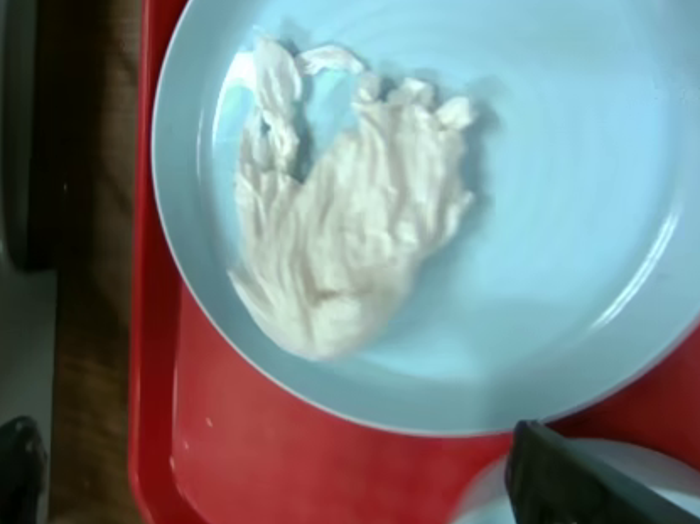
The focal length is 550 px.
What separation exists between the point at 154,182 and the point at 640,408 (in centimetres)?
18.9

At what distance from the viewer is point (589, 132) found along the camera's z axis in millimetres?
182

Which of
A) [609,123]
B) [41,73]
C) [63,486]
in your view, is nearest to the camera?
[609,123]

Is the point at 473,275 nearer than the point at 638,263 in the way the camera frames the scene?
No

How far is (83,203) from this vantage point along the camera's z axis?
0.238 m

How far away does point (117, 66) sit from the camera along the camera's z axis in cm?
21.8

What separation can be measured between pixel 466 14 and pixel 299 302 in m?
0.111

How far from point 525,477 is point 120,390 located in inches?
8.52

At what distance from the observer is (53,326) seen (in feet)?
0.833

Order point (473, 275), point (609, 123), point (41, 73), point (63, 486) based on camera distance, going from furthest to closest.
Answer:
point (63, 486) → point (41, 73) → point (473, 275) → point (609, 123)

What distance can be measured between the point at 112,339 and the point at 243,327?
0.273 feet

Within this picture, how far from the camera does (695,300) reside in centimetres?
16.8

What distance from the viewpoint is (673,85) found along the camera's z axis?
0.544ft

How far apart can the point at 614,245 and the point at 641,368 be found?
39 mm

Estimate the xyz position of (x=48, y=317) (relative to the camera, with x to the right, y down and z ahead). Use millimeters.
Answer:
(-147, 27, 249)

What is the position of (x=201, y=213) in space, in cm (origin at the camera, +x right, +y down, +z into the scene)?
(-6.0, -2.0, 21.4)

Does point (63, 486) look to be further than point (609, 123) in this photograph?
Yes

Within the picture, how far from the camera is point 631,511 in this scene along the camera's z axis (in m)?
0.069

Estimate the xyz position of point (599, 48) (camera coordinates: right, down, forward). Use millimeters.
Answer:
(74, -65, 173)

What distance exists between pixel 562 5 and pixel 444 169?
0.193ft

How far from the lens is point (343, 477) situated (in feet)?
0.773

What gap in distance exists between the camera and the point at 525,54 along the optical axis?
0.591ft

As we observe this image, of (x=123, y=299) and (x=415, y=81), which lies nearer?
(x=415, y=81)
